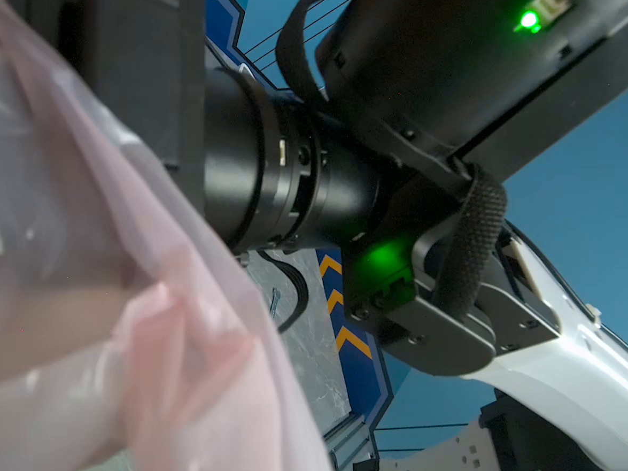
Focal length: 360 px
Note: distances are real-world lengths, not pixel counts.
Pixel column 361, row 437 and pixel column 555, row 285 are 68.3 cm apart.
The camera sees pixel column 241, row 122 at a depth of 9.3 cm.
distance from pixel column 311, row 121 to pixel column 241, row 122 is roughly 2.7 cm
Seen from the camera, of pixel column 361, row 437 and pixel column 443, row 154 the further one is pixel column 361, row 437.
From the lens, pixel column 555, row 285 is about 21.1 cm away.
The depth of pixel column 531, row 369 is 19.4 cm.
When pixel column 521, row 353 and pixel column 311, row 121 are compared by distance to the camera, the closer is pixel column 311, row 121.
